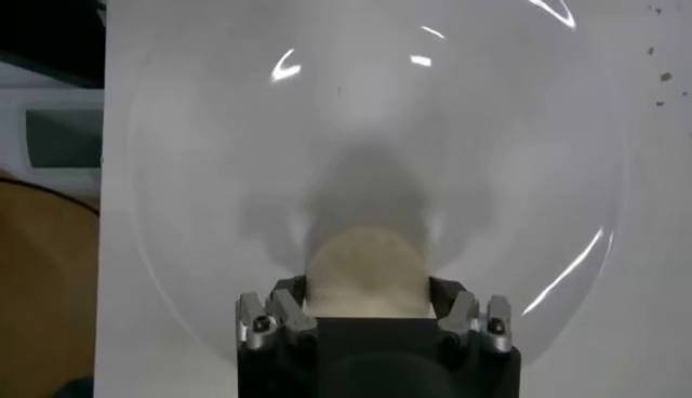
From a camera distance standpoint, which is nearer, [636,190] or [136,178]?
[136,178]

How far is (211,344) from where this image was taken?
21.6 cm

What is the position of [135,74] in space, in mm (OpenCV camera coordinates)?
(-151, -89, 247)

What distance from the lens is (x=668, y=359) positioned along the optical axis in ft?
0.821

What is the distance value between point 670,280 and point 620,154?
98 millimetres

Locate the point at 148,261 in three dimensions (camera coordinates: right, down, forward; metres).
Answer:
(-0.122, 0.037, 0.214)

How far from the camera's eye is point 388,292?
0.229 m

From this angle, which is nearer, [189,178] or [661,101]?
[189,178]

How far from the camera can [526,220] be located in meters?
0.247

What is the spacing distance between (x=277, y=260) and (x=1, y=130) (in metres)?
0.873

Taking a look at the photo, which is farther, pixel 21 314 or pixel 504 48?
pixel 21 314

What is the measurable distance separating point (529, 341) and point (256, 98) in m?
0.248

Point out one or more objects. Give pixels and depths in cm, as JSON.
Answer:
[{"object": "baozi", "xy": [364, 268], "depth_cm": 23.4}, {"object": "plate", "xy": [217, 162], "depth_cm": 23.6}]

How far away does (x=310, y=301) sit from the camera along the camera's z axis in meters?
0.228

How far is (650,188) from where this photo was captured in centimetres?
25.6

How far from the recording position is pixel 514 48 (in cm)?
24.6

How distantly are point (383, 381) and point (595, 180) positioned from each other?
0.219m

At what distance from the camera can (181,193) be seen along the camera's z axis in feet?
0.745
